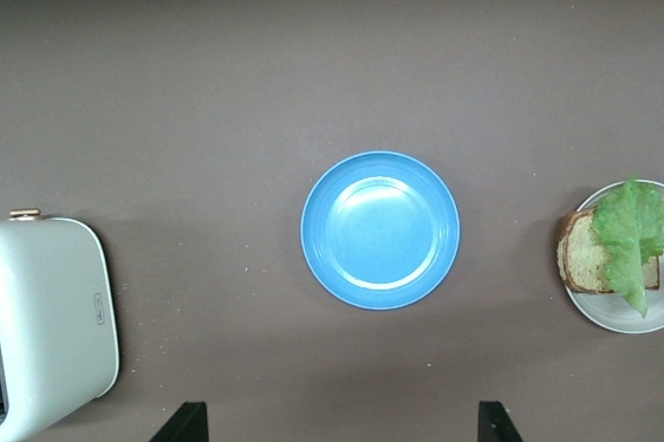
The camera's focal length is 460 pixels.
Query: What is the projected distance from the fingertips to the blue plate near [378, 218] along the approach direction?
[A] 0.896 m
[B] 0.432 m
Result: B
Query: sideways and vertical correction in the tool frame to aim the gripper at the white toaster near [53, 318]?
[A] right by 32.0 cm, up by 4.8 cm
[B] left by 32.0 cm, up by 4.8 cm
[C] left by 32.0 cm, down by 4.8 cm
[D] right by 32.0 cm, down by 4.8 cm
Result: C
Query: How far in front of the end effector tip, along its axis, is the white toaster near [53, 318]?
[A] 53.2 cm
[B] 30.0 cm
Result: B
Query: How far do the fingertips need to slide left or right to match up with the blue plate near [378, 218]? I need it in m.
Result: right by 0.016 m
